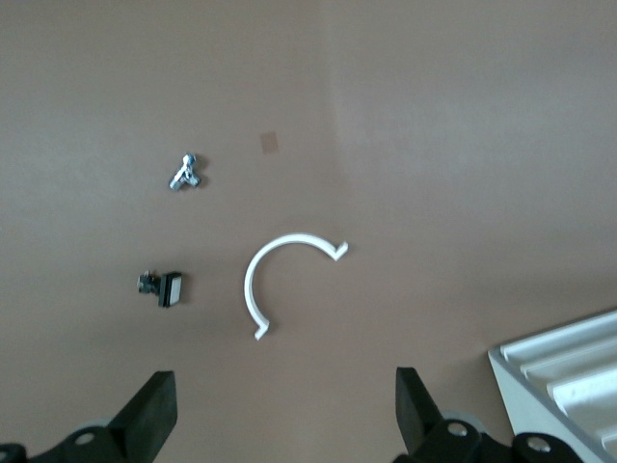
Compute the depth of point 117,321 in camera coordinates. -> About 59.3 centimetres.
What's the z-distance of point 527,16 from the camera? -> About 52.8 centimetres.
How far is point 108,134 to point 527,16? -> About 63.6 centimetres.
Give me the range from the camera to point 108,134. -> About 56.0 centimetres.
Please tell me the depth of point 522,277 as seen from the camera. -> About 56.9 centimetres.
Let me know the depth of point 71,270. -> About 58.5 centimetres.
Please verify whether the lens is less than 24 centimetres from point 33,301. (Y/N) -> N.
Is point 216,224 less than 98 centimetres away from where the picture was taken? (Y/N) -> Y.
